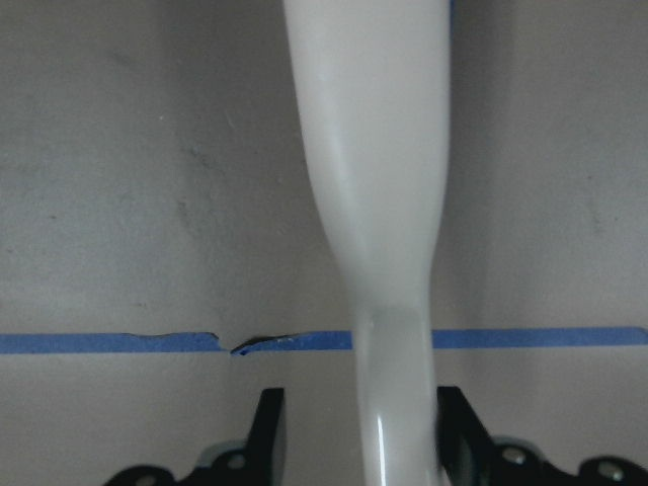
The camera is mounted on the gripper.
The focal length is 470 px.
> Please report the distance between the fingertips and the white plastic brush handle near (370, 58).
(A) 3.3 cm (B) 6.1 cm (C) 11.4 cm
(C)
